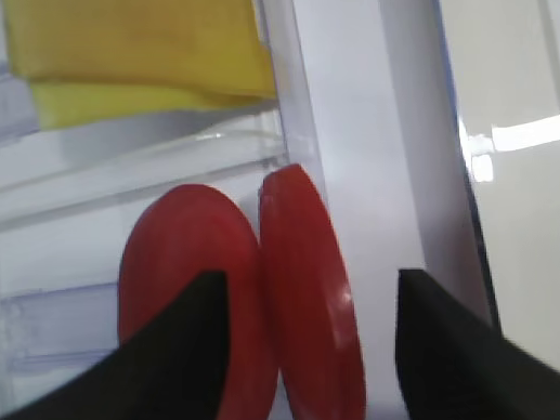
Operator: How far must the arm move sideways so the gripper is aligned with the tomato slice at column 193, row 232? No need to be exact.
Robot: Left by 0.04 metres
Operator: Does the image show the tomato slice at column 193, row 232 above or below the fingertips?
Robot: Above
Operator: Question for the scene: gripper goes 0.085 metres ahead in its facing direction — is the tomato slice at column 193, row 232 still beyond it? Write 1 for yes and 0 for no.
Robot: 0
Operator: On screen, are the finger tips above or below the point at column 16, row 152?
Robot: Below
